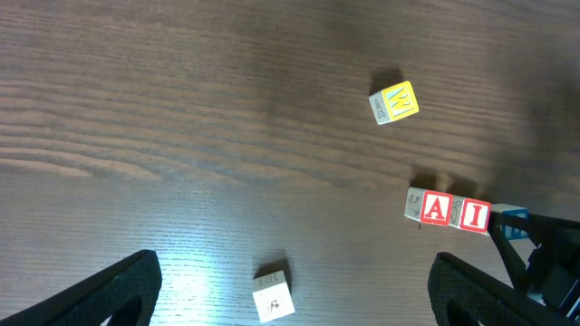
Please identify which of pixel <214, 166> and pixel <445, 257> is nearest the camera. Pixel <445, 257>
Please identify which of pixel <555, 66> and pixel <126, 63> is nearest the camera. Pixel <126, 63>
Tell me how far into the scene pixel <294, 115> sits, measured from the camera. 0.283 m
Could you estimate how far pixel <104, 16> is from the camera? 0.260 m
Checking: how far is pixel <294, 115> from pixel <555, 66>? 0.295 m
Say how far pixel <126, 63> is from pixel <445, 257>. 0.287 m
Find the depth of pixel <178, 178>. 0.270 m
